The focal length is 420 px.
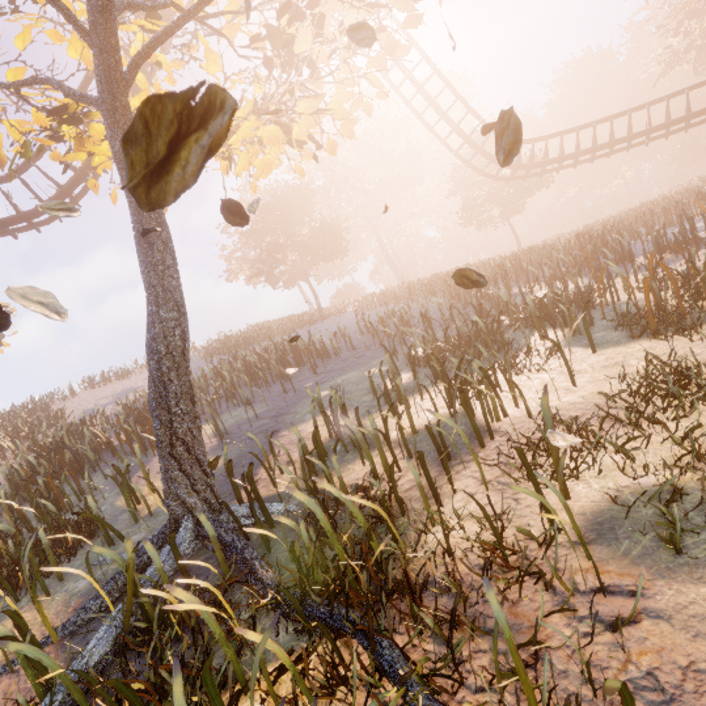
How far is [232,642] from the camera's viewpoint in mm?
3780

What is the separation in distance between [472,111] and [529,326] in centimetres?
1698

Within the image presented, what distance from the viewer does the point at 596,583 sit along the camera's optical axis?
293 centimetres

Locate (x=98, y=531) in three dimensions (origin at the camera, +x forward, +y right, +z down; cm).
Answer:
(759, -442, 310)

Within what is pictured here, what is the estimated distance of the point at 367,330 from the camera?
55.5 ft

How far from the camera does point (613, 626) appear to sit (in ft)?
8.33

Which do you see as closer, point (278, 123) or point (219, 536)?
point (219, 536)

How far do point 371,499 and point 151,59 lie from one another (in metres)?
10.4

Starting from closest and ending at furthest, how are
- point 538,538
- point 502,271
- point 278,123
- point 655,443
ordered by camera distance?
1. point 538,538
2. point 655,443
3. point 278,123
4. point 502,271

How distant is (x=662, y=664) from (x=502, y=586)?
1090 mm

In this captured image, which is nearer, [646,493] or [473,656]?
[473,656]

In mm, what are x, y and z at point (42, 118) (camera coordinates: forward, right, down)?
(7757, -5663, -4301)

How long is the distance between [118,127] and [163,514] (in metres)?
5.85

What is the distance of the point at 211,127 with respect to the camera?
0.82 m

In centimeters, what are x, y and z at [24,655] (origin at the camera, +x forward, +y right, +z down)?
(368, -273, 251)

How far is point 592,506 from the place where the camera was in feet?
12.1

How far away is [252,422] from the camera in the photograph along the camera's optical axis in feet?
35.5

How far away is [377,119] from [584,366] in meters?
42.4

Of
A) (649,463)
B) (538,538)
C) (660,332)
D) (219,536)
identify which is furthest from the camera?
(660,332)

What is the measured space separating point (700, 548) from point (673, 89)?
7596 centimetres

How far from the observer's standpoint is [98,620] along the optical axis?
4.94 meters

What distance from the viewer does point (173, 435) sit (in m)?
5.16

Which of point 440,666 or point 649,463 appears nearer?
point 440,666
